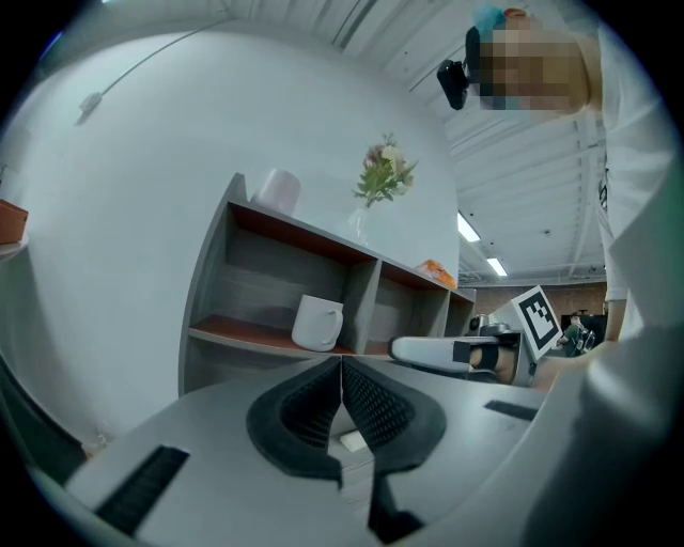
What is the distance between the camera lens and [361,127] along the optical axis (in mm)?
536

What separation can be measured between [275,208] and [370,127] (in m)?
0.65

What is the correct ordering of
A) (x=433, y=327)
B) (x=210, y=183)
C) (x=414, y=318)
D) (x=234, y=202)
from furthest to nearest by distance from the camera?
(x=414, y=318)
(x=433, y=327)
(x=210, y=183)
(x=234, y=202)

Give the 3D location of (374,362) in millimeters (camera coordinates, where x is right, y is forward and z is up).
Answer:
(21, 99, -59)

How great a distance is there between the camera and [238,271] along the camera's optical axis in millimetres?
321

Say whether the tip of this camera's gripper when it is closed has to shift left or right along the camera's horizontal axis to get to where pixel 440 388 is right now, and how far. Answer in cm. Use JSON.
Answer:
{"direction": "right", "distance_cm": 3.4}

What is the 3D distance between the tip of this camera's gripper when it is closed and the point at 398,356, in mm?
65

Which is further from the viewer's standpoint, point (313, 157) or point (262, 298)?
point (313, 157)

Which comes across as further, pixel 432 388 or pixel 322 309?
pixel 322 309

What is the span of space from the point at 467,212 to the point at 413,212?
2.54 metres

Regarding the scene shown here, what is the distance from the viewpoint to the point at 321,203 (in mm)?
433

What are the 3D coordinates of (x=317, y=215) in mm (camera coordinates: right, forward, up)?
(-68, 426, 162)

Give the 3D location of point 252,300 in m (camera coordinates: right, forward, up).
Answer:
(-0.202, 0.332, -0.060)

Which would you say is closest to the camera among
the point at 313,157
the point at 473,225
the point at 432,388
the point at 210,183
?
the point at 432,388

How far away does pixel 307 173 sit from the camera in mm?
419

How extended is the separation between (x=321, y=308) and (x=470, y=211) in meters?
3.09

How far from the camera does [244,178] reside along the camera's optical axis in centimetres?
24.0

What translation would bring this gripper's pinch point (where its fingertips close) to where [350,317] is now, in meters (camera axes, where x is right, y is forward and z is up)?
(0.009, 0.262, -0.050)

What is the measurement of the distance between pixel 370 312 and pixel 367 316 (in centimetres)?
1.1

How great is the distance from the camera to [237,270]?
12.59 inches

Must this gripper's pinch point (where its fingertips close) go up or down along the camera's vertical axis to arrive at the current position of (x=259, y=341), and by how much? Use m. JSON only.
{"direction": "down", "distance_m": 0.059}

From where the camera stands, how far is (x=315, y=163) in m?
0.43

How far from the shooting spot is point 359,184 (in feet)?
1.20

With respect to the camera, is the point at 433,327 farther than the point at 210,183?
Yes

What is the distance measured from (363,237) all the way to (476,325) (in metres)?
0.28

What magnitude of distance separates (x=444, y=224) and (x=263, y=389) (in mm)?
942

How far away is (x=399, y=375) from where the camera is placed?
0.248 feet
